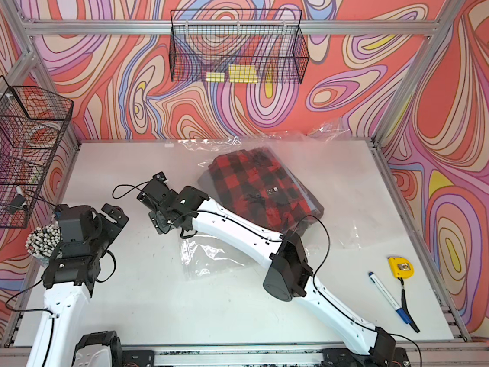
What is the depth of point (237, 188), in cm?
98.3
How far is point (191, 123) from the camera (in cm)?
121.1
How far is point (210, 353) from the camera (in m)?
0.781
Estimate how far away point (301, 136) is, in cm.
116.4
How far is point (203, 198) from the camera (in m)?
0.667
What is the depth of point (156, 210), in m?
0.724
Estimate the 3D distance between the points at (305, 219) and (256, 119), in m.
0.449
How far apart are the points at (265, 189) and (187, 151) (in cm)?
32.1
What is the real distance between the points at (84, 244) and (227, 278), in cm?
44.5
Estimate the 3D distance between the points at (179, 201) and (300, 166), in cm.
62.9
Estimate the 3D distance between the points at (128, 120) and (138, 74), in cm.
20.7
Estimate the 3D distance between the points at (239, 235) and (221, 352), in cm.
35.9
